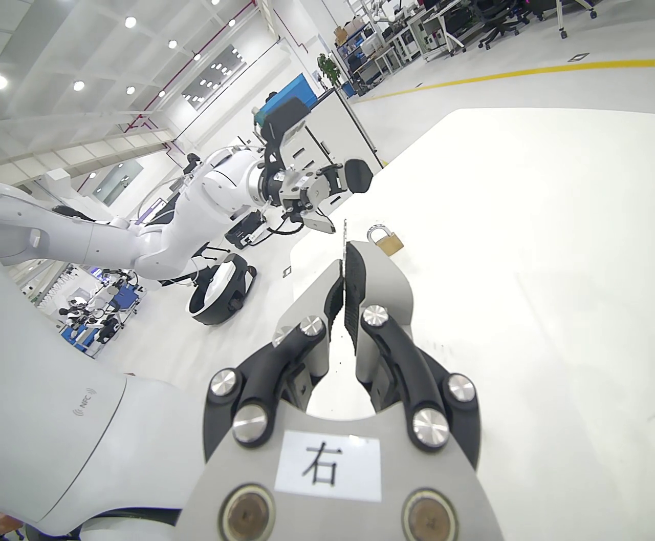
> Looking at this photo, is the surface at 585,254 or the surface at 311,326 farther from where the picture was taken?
the surface at 585,254
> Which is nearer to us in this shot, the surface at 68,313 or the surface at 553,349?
the surface at 553,349
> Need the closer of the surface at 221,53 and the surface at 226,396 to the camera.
the surface at 226,396
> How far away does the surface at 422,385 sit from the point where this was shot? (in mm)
65 mm
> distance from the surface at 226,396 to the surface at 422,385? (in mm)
53 mm
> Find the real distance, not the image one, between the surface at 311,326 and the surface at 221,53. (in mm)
7165 mm
